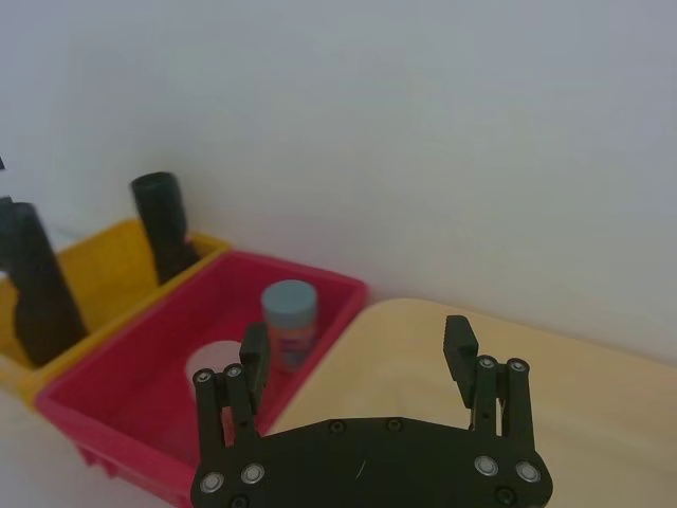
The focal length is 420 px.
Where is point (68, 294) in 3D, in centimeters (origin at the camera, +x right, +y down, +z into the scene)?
(-27.2, 4.1, 41.1)

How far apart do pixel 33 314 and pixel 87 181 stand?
0.25 m

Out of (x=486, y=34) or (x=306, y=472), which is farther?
(x=486, y=34)

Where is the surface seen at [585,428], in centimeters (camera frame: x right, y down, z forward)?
(20.5, 14.6, 34.4)

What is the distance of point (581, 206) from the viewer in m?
0.31

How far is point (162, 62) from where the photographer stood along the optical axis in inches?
16.69

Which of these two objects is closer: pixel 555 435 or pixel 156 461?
pixel 156 461

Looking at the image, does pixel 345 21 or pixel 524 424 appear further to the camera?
pixel 345 21

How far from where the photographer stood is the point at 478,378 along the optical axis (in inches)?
5.73

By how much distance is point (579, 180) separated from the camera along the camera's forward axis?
0.30 meters

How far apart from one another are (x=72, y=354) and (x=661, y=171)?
461 millimetres

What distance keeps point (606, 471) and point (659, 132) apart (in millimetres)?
250

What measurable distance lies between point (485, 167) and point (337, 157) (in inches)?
5.21

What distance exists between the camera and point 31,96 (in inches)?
21.44

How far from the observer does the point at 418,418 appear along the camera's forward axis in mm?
367

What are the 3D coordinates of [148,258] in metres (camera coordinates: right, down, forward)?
(-0.268, 0.007, 0.578)

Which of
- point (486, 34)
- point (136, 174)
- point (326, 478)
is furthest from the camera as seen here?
point (136, 174)

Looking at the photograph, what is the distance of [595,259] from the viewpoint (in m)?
0.32

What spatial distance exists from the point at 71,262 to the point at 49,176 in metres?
0.20

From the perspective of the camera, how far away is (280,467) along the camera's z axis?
104 millimetres

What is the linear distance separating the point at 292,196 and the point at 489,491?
0.36 meters

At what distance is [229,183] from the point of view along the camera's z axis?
462mm

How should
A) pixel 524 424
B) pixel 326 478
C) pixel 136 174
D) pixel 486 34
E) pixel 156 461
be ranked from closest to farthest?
pixel 326 478
pixel 524 424
pixel 156 461
pixel 486 34
pixel 136 174
